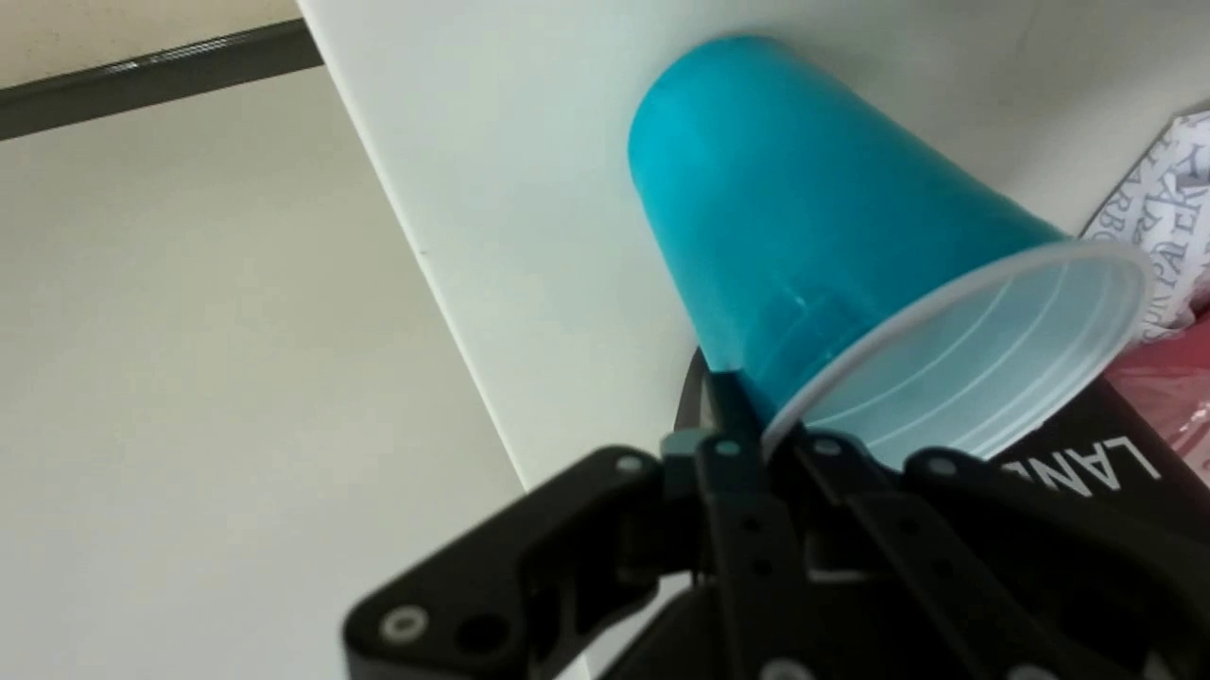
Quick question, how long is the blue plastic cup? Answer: 13.4 cm
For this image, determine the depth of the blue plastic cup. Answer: 12.1 cm
